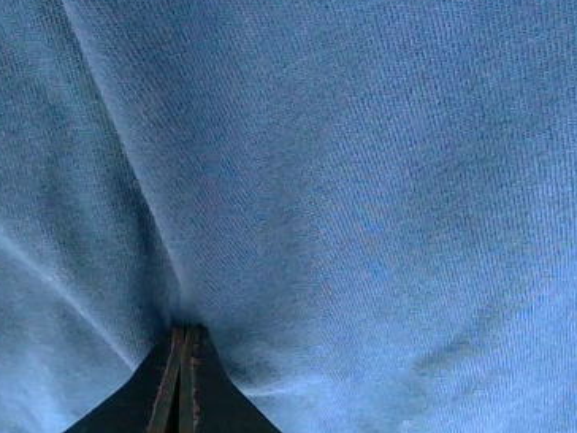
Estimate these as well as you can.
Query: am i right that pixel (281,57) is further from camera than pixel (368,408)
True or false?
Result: False.
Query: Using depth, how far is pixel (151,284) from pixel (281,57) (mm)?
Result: 58 millimeters.
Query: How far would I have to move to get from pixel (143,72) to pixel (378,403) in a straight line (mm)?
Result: 99 millimeters.
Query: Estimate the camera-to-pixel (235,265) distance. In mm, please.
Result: 124 millimeters.
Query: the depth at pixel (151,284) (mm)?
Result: 130 millimeters.
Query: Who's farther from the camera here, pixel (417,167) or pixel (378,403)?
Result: Pixel (378,403).
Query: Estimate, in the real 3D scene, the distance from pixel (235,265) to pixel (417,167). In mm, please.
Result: 40 millimeters.
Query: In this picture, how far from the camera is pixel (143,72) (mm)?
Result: 96 millimeters.
